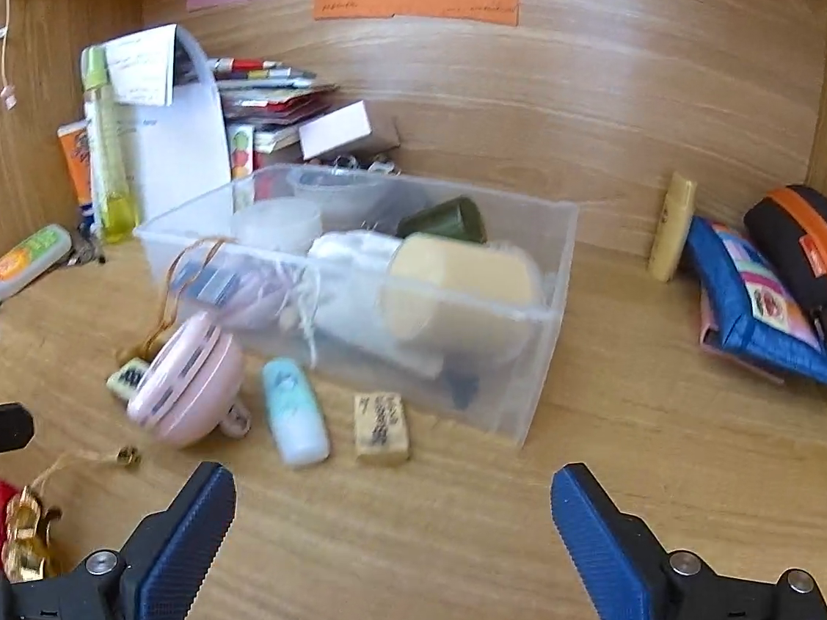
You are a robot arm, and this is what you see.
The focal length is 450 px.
Would a camera move just long enough to touch the light blue tube near (293, 411) be too short to touch the yellow tube near (671, 227)?
yes

Would nudging the tan block near (381, 429) leftward in the camera's view give it more room from the blue pouch?
yes

To have a horizontal scan of the image reach the blue pouch before the light blue tube near (293, 411), should it begin at the left or right edge?
right

To find the pink round case near (186, 381) in a copy of this photo rotated 180 degrees, should you look on the right or left?
right

